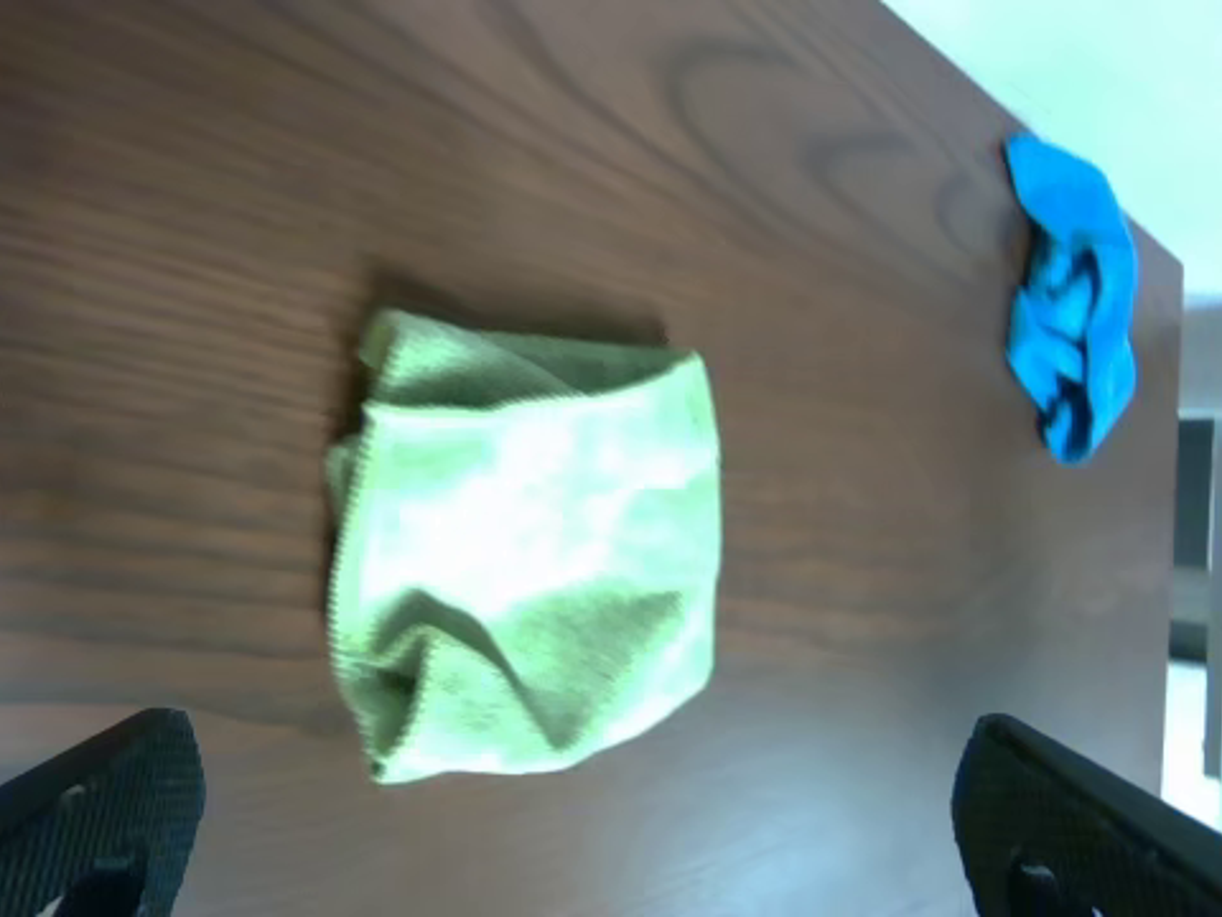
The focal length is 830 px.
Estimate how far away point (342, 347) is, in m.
0.244
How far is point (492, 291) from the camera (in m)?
0.279
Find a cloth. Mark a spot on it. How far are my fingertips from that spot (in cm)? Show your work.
Where the fingertips would meet: pixel (560, 752), depth: about 9.5 cm
Cloth: pixel (525, 480), depth: about 24.2 cm
Forward = object depth - fingertip depth = 24.2 - 9.5 = 14.7 cm
Right of the fingertips: about -1.2 cm
Down from the fingertips: about -2.8 cm
Distance = sqrt(forward^2 + right^2 + down^2) = sqrt(14.7^2 + (-1.2)^2 + (-2.8)^2) = 15.0 cm
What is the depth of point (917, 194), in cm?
47.0
